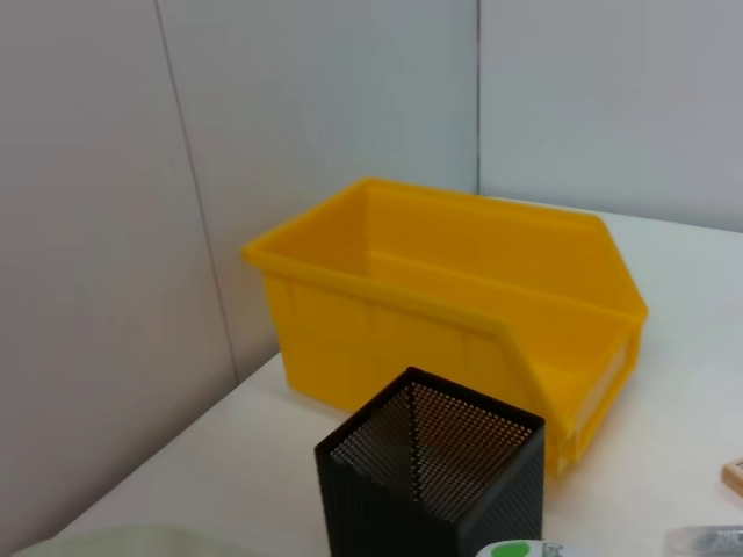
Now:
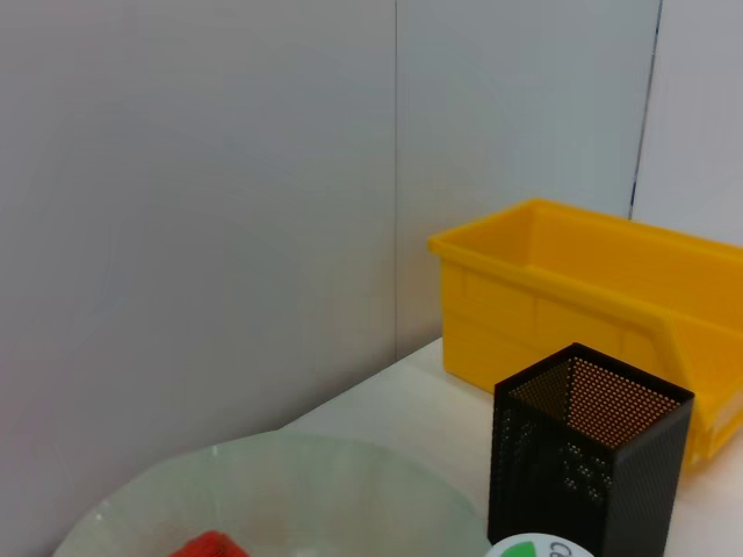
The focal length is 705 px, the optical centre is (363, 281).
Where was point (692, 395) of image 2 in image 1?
[543, 421]
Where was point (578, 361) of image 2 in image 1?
[417, 387]
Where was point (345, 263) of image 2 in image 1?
[148, 290]
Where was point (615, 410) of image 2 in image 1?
[465, 439]
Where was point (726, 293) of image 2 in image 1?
[575, 263]
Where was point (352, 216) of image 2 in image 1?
[145, 232]
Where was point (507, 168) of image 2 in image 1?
[335, 144]
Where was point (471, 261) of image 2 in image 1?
[294, 270]
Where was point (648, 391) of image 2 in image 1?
[497, 418]
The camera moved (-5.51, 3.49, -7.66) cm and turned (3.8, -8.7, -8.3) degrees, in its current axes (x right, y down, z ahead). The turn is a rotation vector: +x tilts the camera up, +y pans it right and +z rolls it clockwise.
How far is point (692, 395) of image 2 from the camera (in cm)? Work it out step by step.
In image 1: (543, 421)
Lens distortion: small
Without the rotation = (543, 421) rotated by (-3.8, 8.7, 8.3) degrees = (639, 513)
Disparity in y = 513 - 395 = 118 px
Pixels from centre = 513 - 281 = 232 px
Depth = (focal length * move down - pixels from centre * move ahead) / disparity = (705 * 3.49 - 232 * (-7.66)) / 118 = (2460.45 - (-1777.12)) / 118 = 4237.57 / 118 = 35.9 cm
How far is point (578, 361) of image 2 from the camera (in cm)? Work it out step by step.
In image 1: (417, 387)
Lens distortion: small
Without the rotation = (417, 387) rotated by (-3.8, 8.7, 8.3) degrees = (508, 453)
Disparity in y = 453 - 361 = 92 px
Pixels from centre = 453 - 281 = 172 px
Depth = (focal length * move down - pixels from centre * move ahead) / disparity = (705 * 3.49 - 172 * (-7.66)) / 92 = (2460.45 - (-1317.52)) / 92 = 3777.97 / 92 = 41.1 cm
